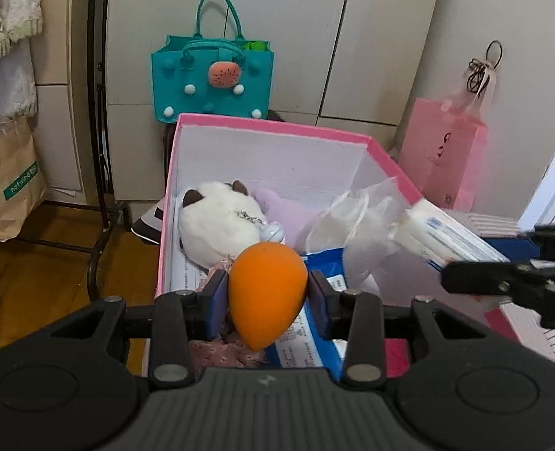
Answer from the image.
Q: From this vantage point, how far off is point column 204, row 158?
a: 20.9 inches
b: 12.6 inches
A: b: 12.6 inches
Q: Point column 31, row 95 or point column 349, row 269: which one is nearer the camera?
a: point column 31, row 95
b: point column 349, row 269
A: b: point column 349, row 269
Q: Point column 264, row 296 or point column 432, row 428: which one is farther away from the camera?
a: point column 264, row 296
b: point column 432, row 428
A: a: point column 264, row 296
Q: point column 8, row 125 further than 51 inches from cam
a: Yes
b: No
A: b: No
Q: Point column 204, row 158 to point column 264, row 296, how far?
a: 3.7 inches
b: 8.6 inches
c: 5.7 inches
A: b: 8.6 inches
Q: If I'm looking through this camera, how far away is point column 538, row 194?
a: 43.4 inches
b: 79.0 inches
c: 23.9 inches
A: c: 23.9 inches
